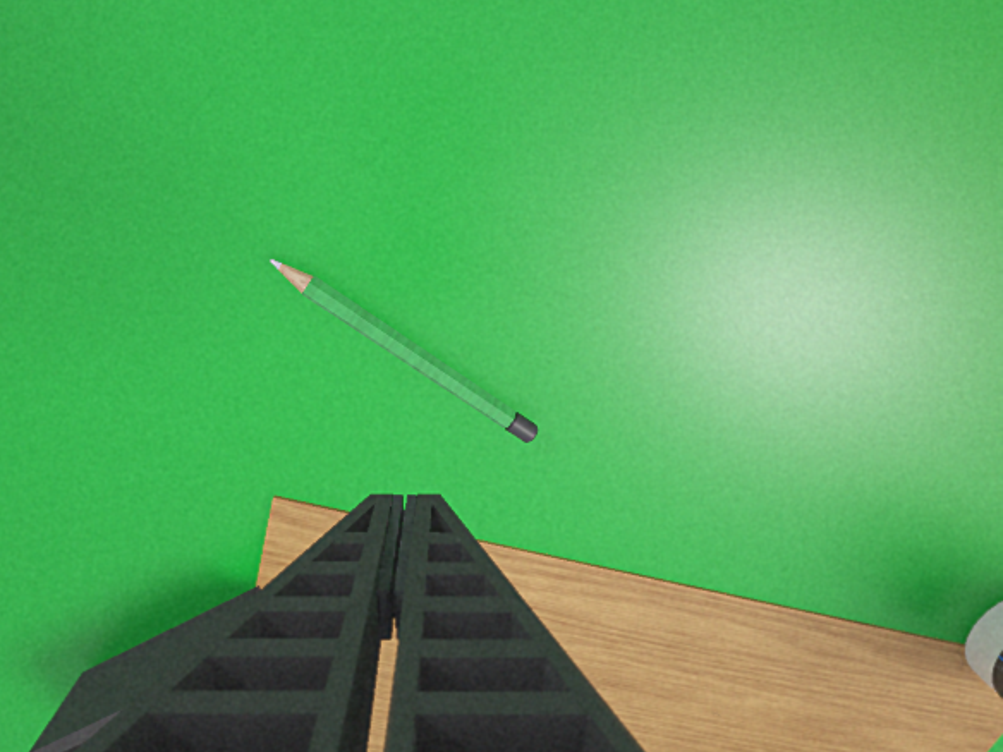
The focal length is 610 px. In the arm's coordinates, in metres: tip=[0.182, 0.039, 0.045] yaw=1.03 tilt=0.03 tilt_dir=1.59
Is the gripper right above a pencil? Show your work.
Pencil: pixel (409, 352)
Going straight down, the gripper lands at: (421, 342)
Offset right in the image: about -0.004 m
Offset up in the image: about -0.001 m
Image right, in the arm's axes = (cos(yaw), sin(yaw)) = (cos(1.03), sin(1.03)) = (0.515, 0.857)
Image up, in the arm's axes = (-sin(yaw), cos(yaw)) = (-0.857, 0.515)
Move = offset right * image right + offset up * image up = -0.004 * (0.515, 0.857) + (-0.001) * (-0.857, 0.515) = (-0.001, -0.004) m
Goal = tip + move = (0.182, 0.039) + (-0.001, -0.004) = (0.181, 0.035) m
Distance to move = sqrt((-0.001)^2 + (-0.004)^2) = 0.004 m
Lined up (within 0.02 m)? 0.004 < 0.02, so yes
